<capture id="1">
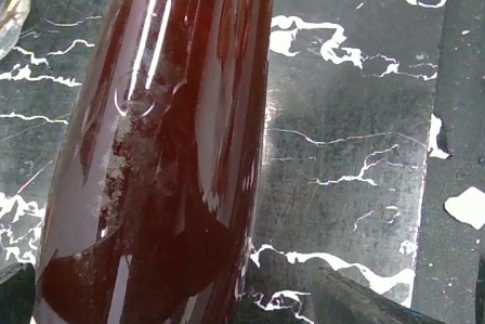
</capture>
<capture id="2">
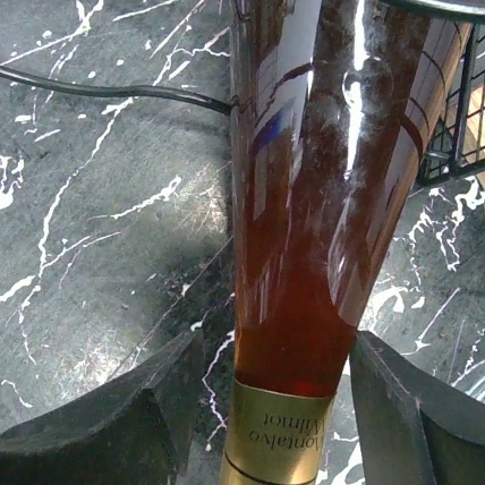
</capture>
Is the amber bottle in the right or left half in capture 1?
left
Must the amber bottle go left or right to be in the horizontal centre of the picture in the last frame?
left
